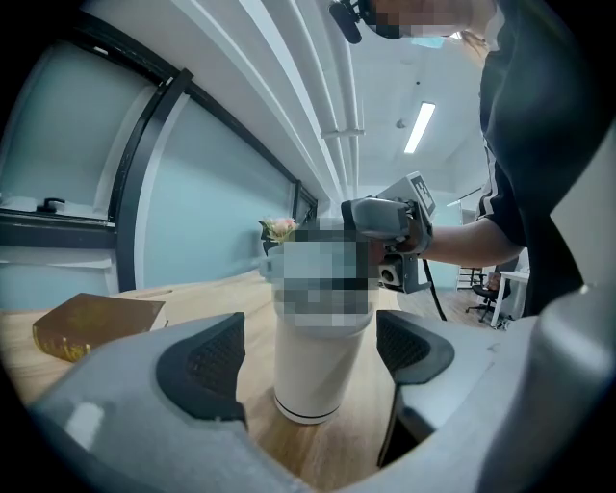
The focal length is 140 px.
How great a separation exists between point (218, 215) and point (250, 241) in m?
0.404

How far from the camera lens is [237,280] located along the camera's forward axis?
59.9 centimetres

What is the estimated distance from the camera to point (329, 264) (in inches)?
3.94

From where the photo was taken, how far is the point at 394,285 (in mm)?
184

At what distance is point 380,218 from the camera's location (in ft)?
0.348

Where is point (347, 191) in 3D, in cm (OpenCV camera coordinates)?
(74.2, -108.6, 278.2)

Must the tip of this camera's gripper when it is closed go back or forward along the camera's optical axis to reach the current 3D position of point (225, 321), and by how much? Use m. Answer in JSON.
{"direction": "back", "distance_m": 0.045}

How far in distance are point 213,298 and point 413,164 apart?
4.487 meters

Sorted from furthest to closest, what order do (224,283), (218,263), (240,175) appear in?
(240,175), (218,263), (224,283)

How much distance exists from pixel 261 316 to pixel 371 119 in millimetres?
3172

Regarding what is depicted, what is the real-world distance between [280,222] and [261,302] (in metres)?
0.374

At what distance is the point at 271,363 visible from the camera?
0.186 metres

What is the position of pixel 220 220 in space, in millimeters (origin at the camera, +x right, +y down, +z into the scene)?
(-646, -179, 938)

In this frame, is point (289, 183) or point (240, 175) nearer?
point (240, 175)

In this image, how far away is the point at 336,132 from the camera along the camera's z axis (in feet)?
3.795

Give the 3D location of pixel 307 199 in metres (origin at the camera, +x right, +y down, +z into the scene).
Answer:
(-0.061, -0.779, 2.438)

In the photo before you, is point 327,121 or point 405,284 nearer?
point 405,284

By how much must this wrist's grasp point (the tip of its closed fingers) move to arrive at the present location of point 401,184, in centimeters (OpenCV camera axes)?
(11.1, -13.3, 5.4)

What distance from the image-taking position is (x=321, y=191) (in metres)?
2.260

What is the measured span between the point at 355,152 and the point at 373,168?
2316mm

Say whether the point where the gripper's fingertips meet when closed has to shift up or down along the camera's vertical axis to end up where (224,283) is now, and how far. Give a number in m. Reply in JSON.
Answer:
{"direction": "down", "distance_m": 0.105}

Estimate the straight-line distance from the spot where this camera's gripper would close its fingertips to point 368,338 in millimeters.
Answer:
253

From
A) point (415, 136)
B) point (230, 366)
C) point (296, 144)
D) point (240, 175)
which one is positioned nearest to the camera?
point (230, 366)

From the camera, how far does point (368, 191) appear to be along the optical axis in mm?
3366

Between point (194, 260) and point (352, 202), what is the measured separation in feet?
3.335

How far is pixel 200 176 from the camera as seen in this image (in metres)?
0.734
